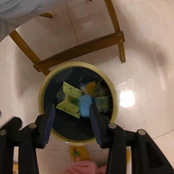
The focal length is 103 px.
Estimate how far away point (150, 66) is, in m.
0.404
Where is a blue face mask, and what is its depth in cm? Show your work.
Pixel: (85, 103)
Endpoints: (85, 94), (85, 117)
Apparent size = 117 - 94 = 23 px
Physical size ≈ 9.0 cm
Depth = focal length × physical size / apparent size = 103 × 9.0 / 23 = 40.3 cm
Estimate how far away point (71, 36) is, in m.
0.611
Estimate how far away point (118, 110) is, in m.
0.448
